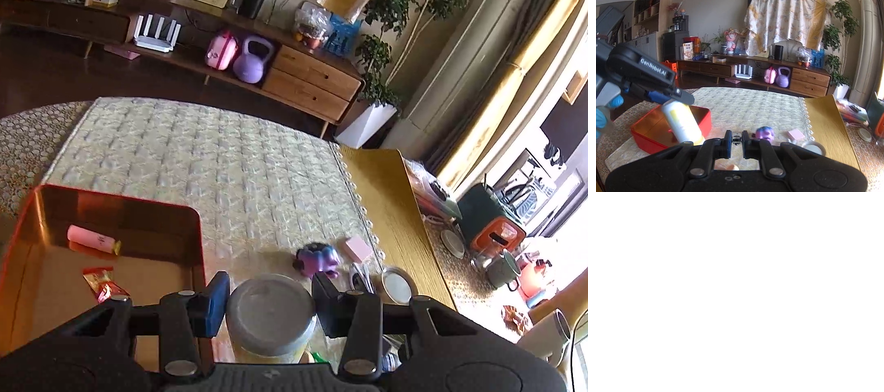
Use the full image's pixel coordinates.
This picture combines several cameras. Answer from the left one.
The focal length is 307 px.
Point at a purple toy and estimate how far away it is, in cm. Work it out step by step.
Location: (317, 260)
Edge pixels: (295, 261), (340, 258)
Size in pixels = sqrt((340 - 295)**2 + (261 - 258)**2) = 45 px
Actual size ~ 5.7 cm
Distance from the camera = focal length * actual size / size in pixels = 307 * 5.7 / 45 = 38.9 cm
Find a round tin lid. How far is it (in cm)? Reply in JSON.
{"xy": [397, 286], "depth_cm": 42.7}
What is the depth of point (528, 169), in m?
1.525
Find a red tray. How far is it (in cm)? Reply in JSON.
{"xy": [196, 252], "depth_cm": 29.2}
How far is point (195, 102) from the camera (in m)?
1.553
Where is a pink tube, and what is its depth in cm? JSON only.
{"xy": [93, 239], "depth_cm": 27.8}
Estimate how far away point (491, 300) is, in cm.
57.5
